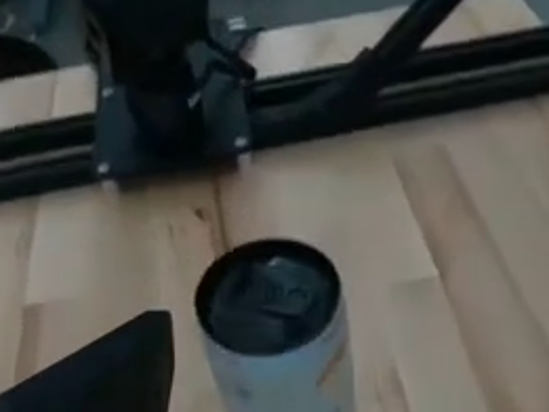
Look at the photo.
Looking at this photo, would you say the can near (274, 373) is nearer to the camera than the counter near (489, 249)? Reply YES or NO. YES
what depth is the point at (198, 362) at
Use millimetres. approximately 418 mm
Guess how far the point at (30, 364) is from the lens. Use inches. approximately 17.1 in
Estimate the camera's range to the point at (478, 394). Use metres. approximately 0.374 m
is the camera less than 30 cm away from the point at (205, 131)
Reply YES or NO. NO
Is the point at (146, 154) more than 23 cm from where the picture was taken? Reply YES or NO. YES
